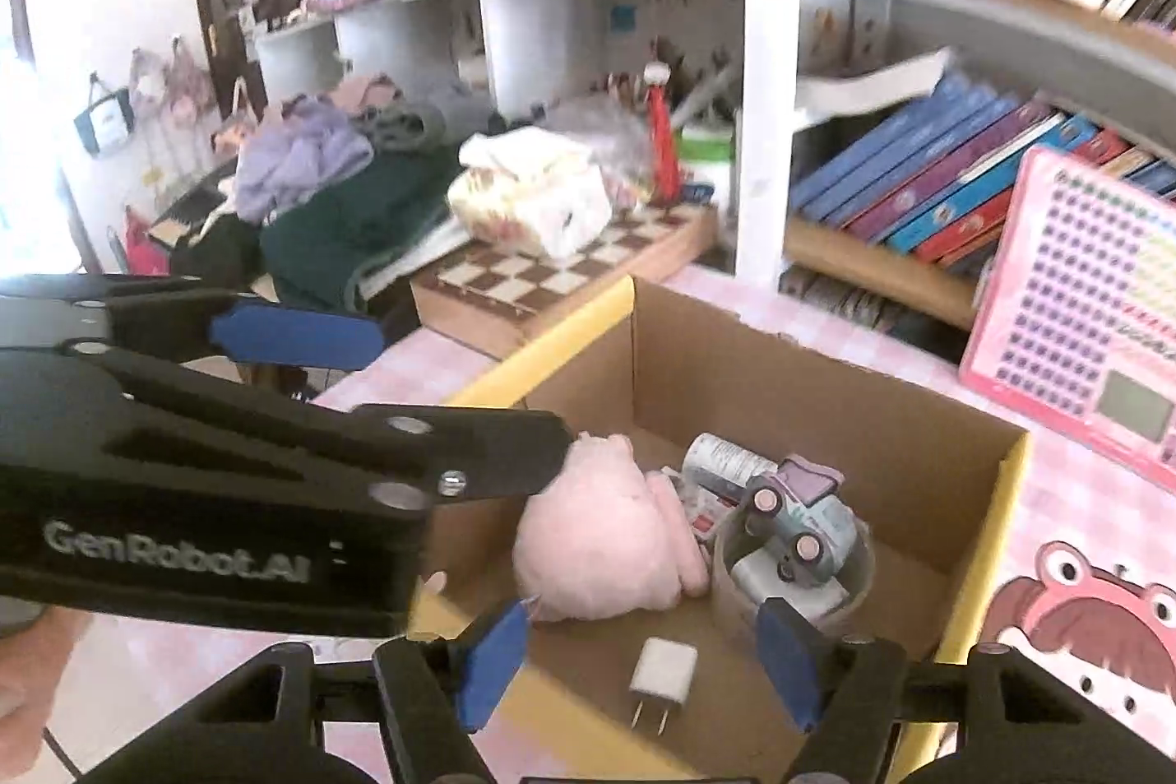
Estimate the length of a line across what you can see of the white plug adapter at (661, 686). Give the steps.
Physical span ~ 2.6 cm
Edges: (632, 678), (687, 694)
Apparent span = sqrt((687 - 632)**2 + (694 - 678)**2) = 57 px
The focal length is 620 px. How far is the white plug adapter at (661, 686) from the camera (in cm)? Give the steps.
Distance from the camera = focal length * physical span / apparent span = 620 * 2.6 / 57 = 28.3 cm
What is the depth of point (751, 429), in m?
0.36
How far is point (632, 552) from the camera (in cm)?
28.2
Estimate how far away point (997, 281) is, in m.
0.41
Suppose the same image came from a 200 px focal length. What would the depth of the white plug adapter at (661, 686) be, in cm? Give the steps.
Distance from the camera = focal length * physical span / apparent span = 200 * 2.6 / 57 = 9.1 cm
